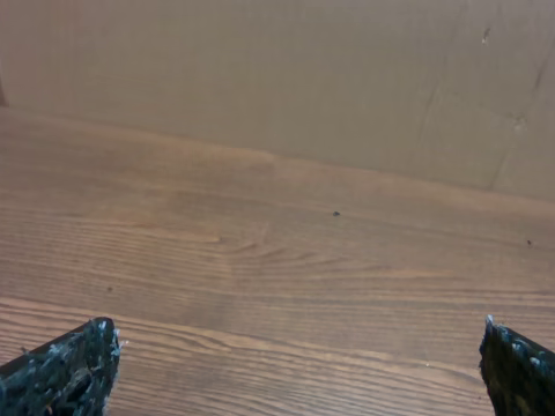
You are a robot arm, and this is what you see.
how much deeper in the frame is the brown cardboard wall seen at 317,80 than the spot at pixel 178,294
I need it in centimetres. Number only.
22.9
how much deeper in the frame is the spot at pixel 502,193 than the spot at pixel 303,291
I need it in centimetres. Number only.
23.3
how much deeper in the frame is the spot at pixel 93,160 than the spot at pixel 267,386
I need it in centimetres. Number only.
26.1
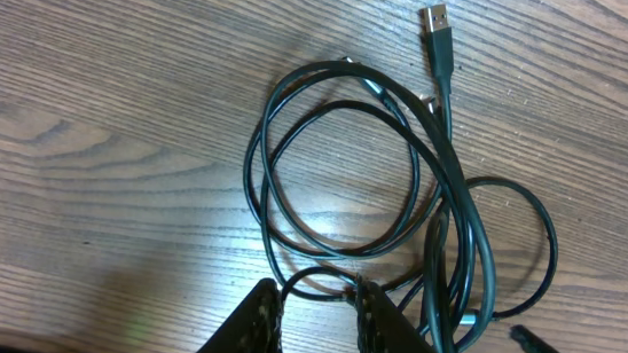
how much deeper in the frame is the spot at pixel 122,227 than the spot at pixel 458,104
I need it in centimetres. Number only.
3.4
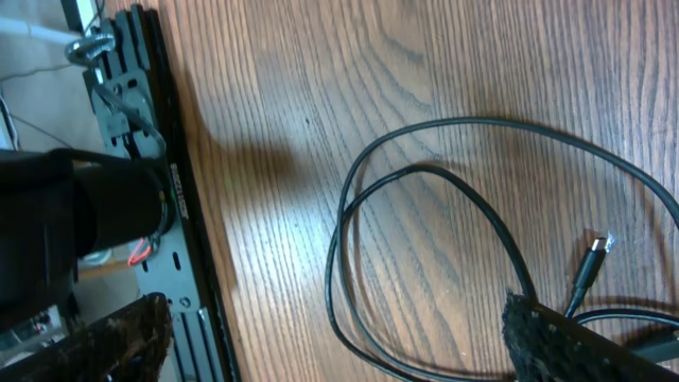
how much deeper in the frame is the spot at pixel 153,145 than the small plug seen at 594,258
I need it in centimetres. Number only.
8.5
